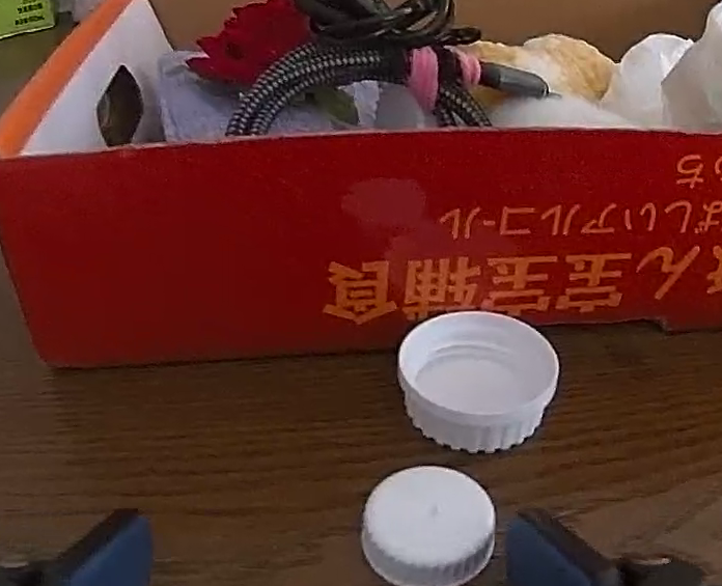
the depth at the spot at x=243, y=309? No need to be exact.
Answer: Maybe 21 centimeters.
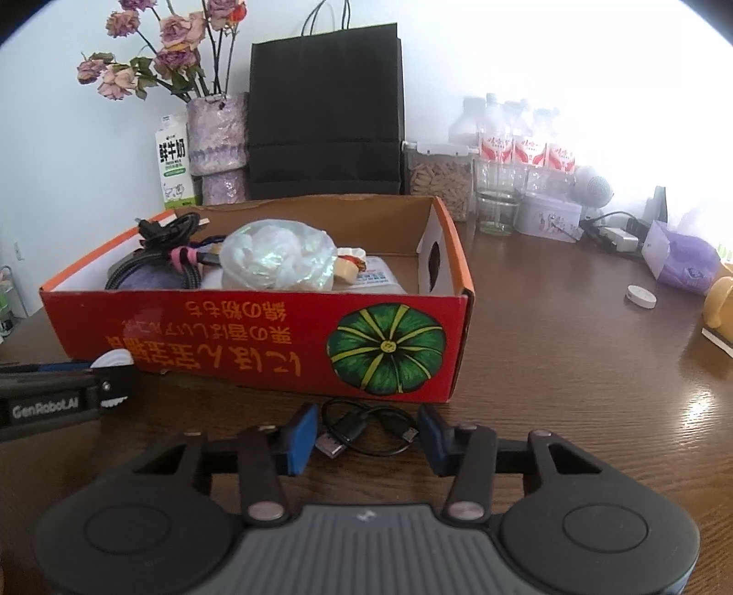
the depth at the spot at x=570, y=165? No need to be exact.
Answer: Maybe 47 centimeters.
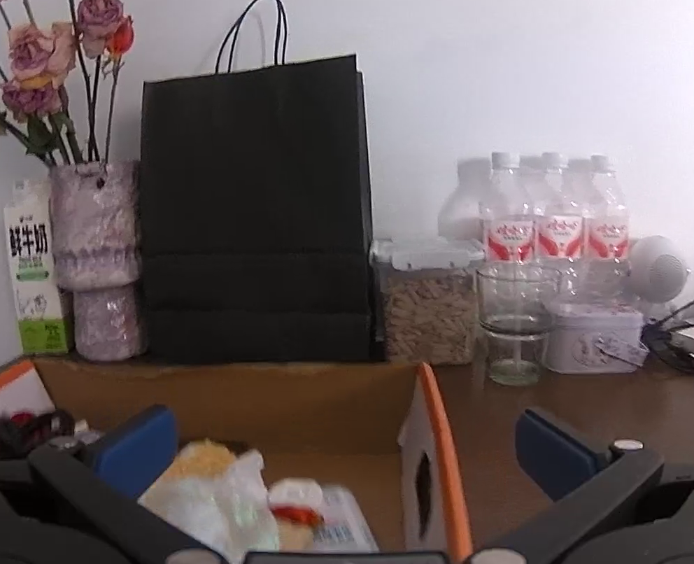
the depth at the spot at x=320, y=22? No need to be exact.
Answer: Maybe 59 centimeters.
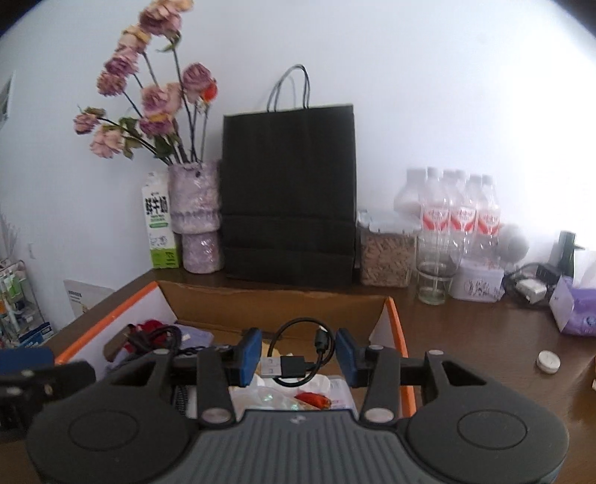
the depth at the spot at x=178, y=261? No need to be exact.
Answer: Maybe 63 centimeters.
